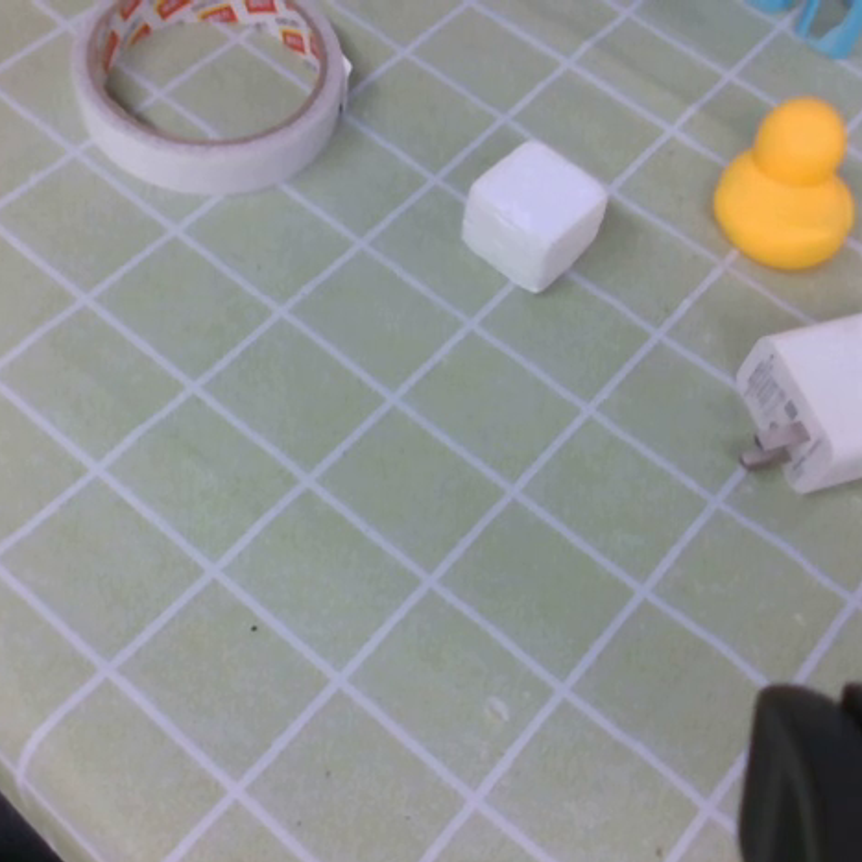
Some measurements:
Moving a pointer rightward across the image, is the duck reached after the white cube at (534, 211)? Return JSON.
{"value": "yes"}
If you spun the picture half a turn, which of the white plug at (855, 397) or the duck would sit higher in the frame? Return JSON.
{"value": "the white plug"}
Ranked by vertical place in the image, with rank 1 nearest the top edge, which of the white cube at (534, 211) or the white plug has the lower-numbered rank? Return JSON.
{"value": "the white cube"}
If this image were projected onto a thin translucent screen, which side of the duck would the white cube at (534, 211) seem to be on, left or right, to someone standing beside the projector? Return JSON.
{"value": "left"}
